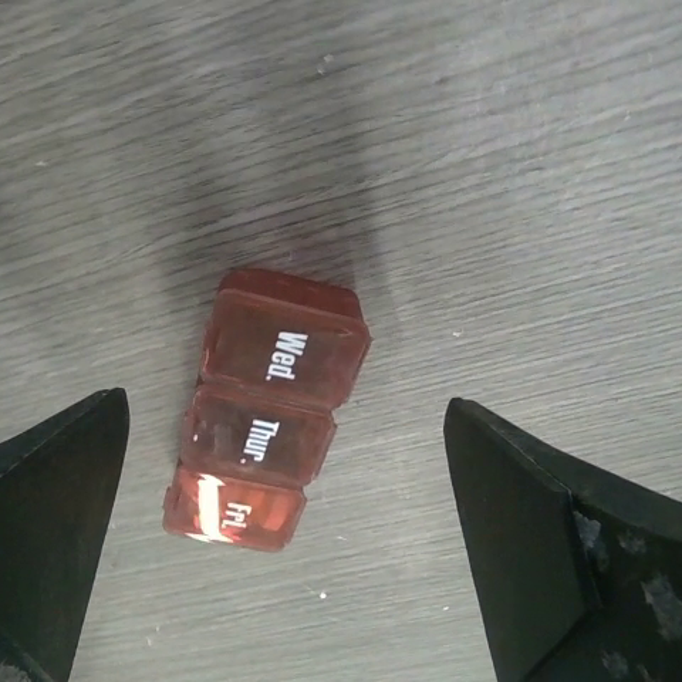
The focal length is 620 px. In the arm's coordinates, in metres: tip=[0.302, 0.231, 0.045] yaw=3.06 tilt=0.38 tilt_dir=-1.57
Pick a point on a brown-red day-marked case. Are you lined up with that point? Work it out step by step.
Brown-red day-marked case: pixel (270, 412)
Going straight down, the gripper lands at: (283, 387)
Offset right in the image ≈ -0.003 m
Offset up in the image ≈ -0.007 m
Image right, in the arm's axes = (cos(yaw), sin(yaw)) = (cos(3.06), sin(3.06)) = (-0.997, 0.082)
Image up, in the arm's axes = (-sin(yaw), cos(yaw)) = (-0.082, -0.997)
Move = offset right × image right + offset up × image up = -0.003 × (-0.997, 0.082) + (-0.007) × (-0.082, -0.997) = (0.004, 0.007) m
New position = tip + move = (0.302, 0.231) + (0.004, 0.007) = (0.306, 0.238) m
Distance to move = √(0.004² + 0.007²) = 0.008 m
Lined up (within 0.02 m)? 0.008 < 0.02, so yes
